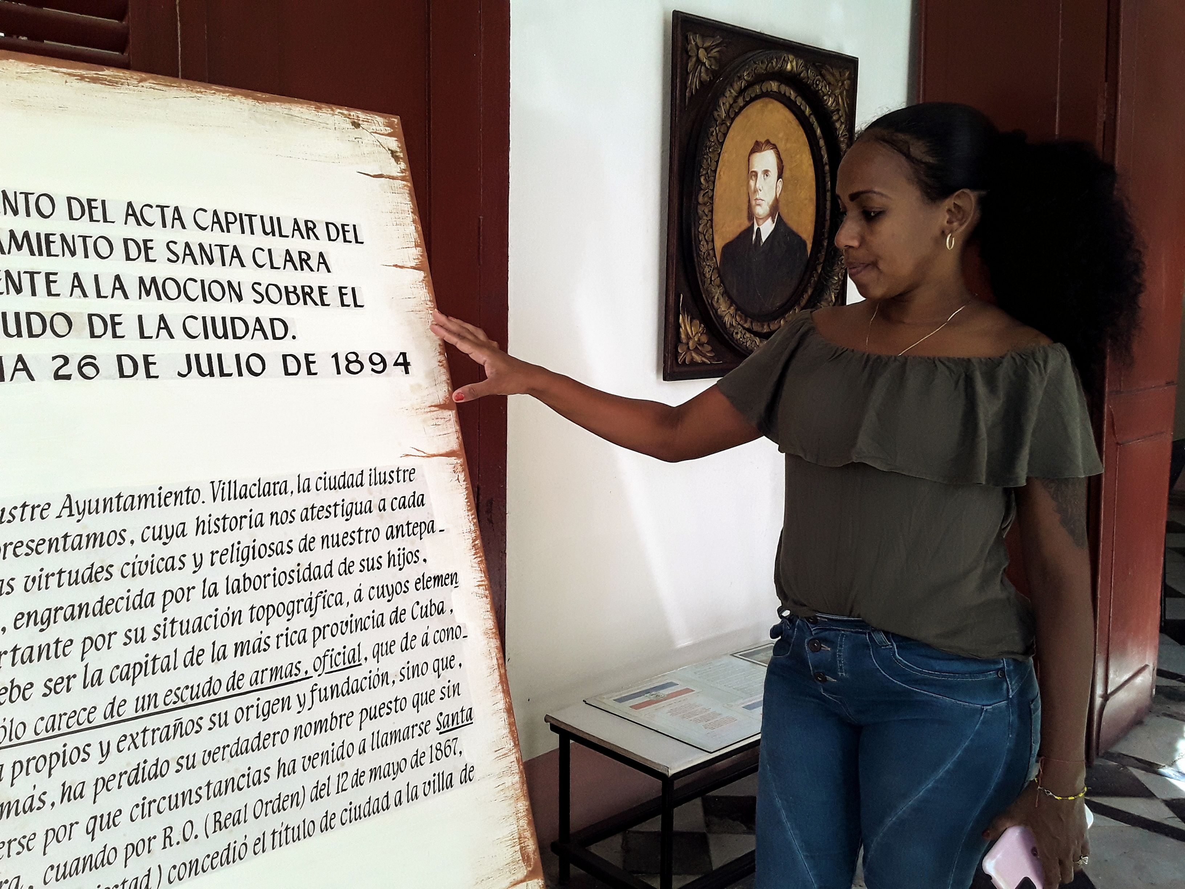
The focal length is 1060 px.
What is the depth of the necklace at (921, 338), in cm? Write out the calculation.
Opposite edges: (875, 306), (966, 306)
True span ≈ 11.6 cm
Span in the image = 966 − 875 = 91 px
Distance = focal length × true span ÷ span in the image = 1060 × 11.6 ÷ 91 = 135.1 cm
